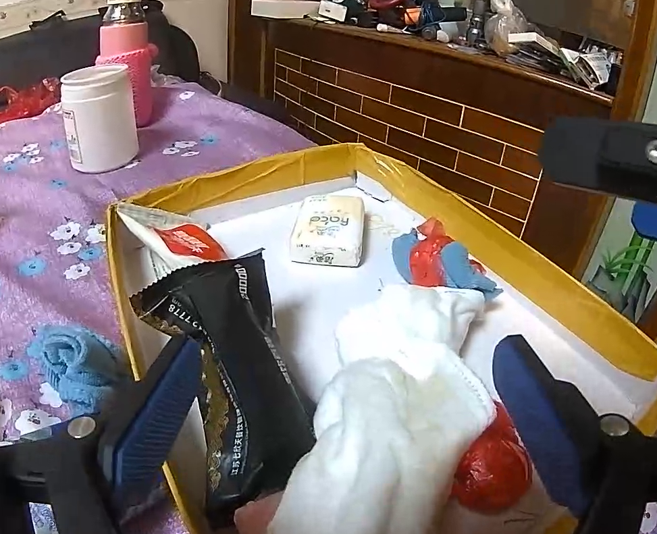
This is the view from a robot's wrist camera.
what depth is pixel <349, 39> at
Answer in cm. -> It's about 98.0 cm away.
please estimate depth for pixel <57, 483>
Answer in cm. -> That's 5.9 cm.
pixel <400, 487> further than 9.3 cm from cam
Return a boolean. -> true
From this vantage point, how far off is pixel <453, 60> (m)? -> Maybe 0.789 m.
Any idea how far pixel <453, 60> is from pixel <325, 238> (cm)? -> Around 71.1 cm.
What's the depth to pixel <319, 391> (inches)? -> That's 8.4 in.
